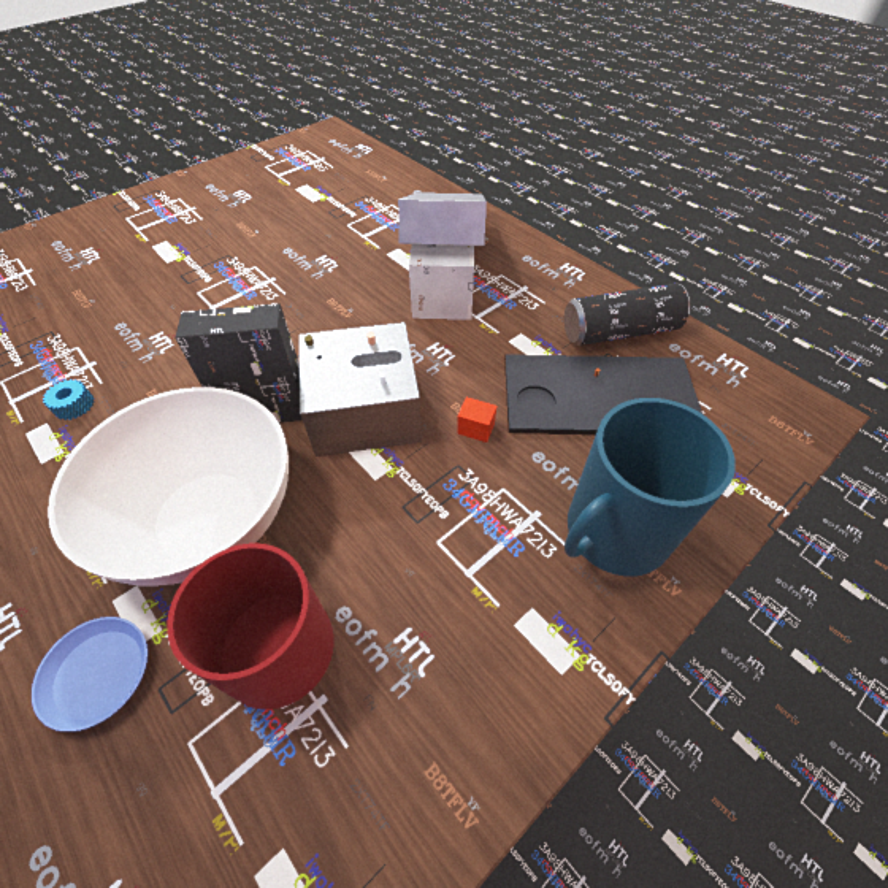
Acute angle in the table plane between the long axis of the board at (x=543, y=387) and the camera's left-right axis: 2°
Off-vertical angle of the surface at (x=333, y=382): 90°
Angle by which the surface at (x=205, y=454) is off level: 47°
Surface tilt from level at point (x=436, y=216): 64°
